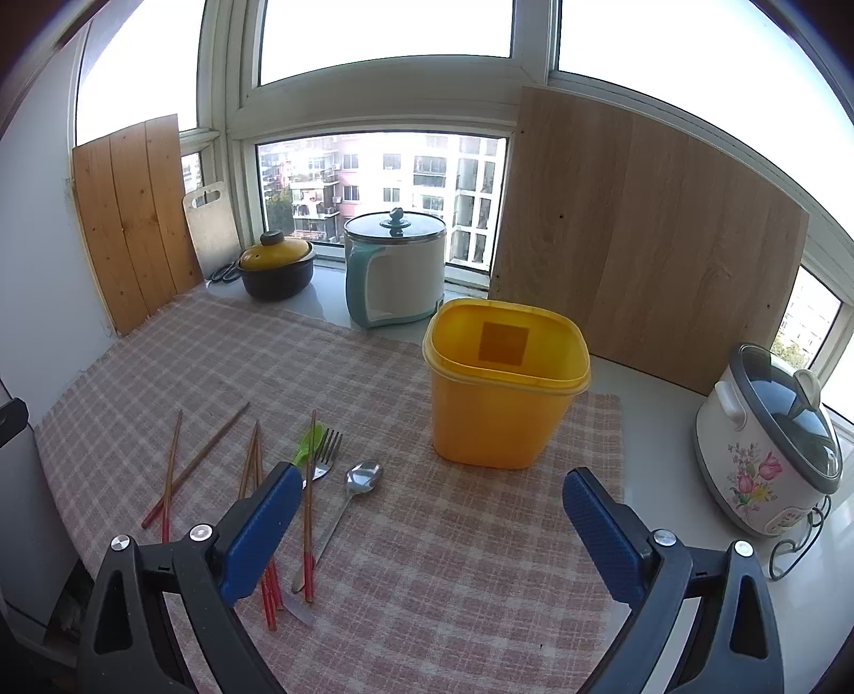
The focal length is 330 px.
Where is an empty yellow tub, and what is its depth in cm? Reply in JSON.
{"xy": [505, 389], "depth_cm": 24.8}
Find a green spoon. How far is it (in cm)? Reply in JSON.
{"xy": [305, 443], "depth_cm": 34.7}
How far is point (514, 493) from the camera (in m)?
0.317
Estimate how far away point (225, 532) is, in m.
0.066
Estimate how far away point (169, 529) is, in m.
0.240
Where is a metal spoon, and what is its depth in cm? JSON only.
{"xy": [363, 478], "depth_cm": 32.0}
